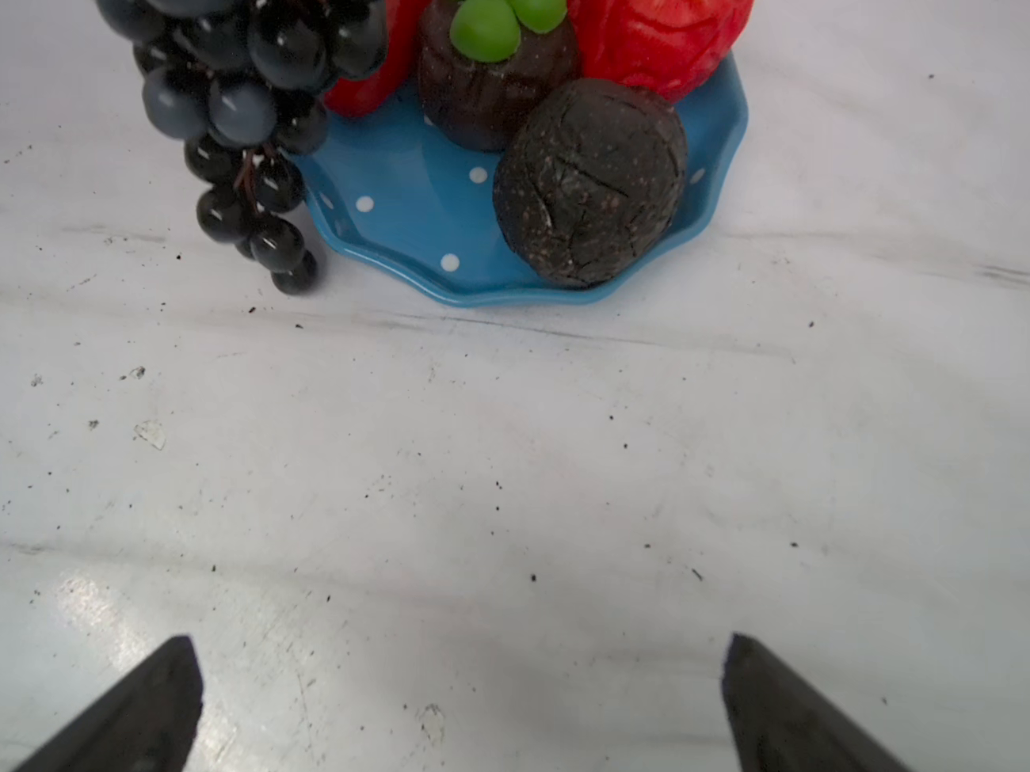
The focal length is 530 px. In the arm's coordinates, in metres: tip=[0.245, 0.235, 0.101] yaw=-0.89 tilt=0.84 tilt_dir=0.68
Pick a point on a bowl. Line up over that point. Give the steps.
Bowl: pixel (415, 202)
Spot straight below the gripper: (461, 642)
Error right in the image ≈ -0.021 m
Error up in the image ≈ 0.153 m
Image right, in the arm's axes = (cos(yaw), sin(yaw)) = (cos(-0.89), sin(-0.89)) = (0.629, -0.777)
Image up, in the arm's axes = (-sin(yaw), cos(yaw)) = (0.777, 0.629)
Move = error right * image right + error up * image up = -0.021 * (0.629, -0.777) + 0.153 * (0.777, 0.629) = (0.106, 0.113) m
Goal = tip + move = (0.245, 0.235) + (0.106, 0.113) = (0.351, 0.348) m
Distance to move = sqrt(0.106^2 + 0.113^2) = 0.155 m
Lined up to begin with (within 0.02 m)? 0.155 >= 0.02, so no
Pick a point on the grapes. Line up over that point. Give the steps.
Grapes: pixel (243, 44)
Spot straight below the gripper: (461, 642)
Error right in the image ≈ -0.057 m
Error up in the image ≈ 0.132 m
Image right, in the arm's axes = (cos(yaw), sin(yaw)) = (cos(-0.89), sin(-0.89)) = (0.629, -0.777)
Image up, in the arm's axes = (-sin(yaw), cos(yaw)) = (0.777, 0.629)
Move = error right * image right + error up * image up = -0.057 * (0.629, -0.777) + 0.132 * (0.777, 0.629) = (0.067, 0.127) m
Goal = tip + move = (0.245, 0.235) + (0.067, 0.127) = (0.312, 0.362) m
Distance to move = sqrt(0.067^2 + 0.127^2) = 0.144 m
Lined up to begin with (within 0.02 m)? 0.144 >= 0.02, so no
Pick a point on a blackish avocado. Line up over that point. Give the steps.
Blackish avocado: pixel (588, 183)
Spot straight below the gripper: (461, 642)
Error right in the image ≈ 0.035 m
Error up in the image ≈ 0.120 m
Image right, in the arm's axes = (cos(yaw), sin(yaw)) = (cos(-0.89), sin(-0.89)) = (0.629, -0.777)
Image up, in the arm's axes = (-sin(yaw), cos(yaw)) = (0.777, 0.629)
Move = error right * image right + error up * image up = 0.035 * (0.629, -0.777) + 0.120 * (0.777, 0.629) = (0.115, 0.048) m
Goal = tip + move = (0.245, 0.235) + (0.115, 0.048) = (0.360, 0.283) m
Distance to move = sqrt(0.115^2 + 0.048^2) = 0.125 m
Lined up to begin with (within 0.02 m)? 0.125 >= 0.02, so no
